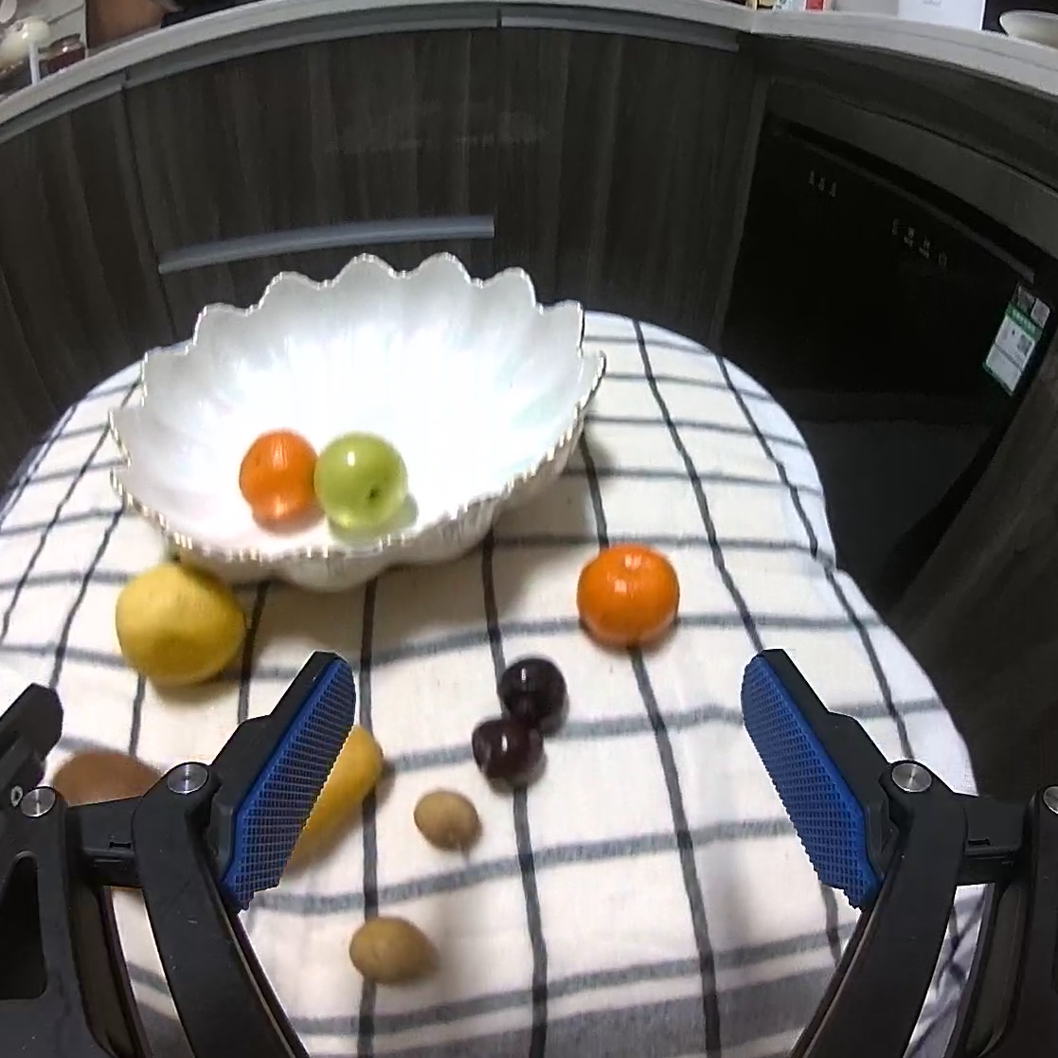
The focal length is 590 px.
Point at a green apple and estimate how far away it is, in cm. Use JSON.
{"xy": [359, 479], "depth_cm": 27.2}
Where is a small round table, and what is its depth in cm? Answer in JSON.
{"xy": [726, 461], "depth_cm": 35.8}
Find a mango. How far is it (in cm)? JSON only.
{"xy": [349, 779], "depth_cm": 18.5}
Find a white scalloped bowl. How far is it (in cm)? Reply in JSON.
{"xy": [180, 396], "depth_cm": 32.1}
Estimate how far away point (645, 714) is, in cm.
23.7
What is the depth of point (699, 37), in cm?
64.1
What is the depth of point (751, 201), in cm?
79.5
